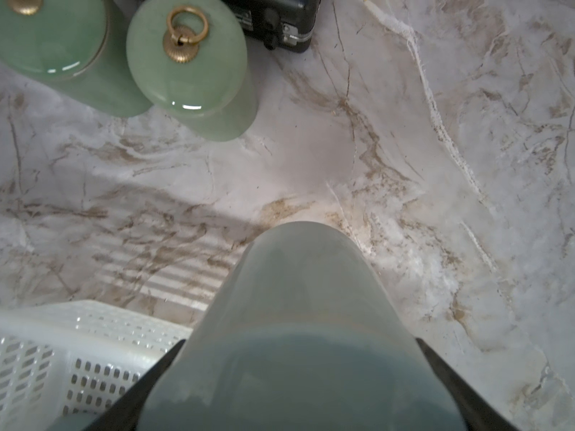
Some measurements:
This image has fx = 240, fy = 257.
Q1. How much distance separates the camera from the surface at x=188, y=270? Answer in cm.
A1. 26.0cm

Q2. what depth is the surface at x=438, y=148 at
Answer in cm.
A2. 25.6cm

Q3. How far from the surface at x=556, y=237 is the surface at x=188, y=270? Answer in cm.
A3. 41.8cm

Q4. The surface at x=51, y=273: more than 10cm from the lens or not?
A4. yes

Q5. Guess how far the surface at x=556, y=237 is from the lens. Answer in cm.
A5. 26.3cm

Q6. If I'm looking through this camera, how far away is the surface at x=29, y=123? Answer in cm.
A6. 25.0cm

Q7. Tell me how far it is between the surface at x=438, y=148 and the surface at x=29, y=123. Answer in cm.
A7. 41.7cm

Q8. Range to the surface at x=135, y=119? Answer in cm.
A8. 25.0cm

